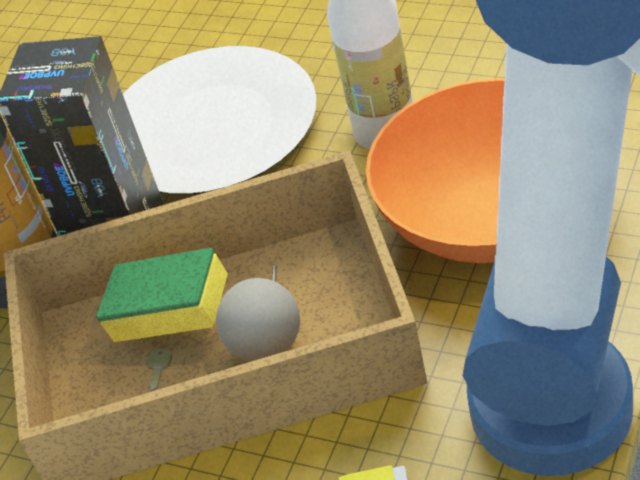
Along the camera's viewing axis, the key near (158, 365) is 43 inches out.
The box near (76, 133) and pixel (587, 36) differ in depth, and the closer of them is pixel (587, 36).
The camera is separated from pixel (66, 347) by 44 inches.
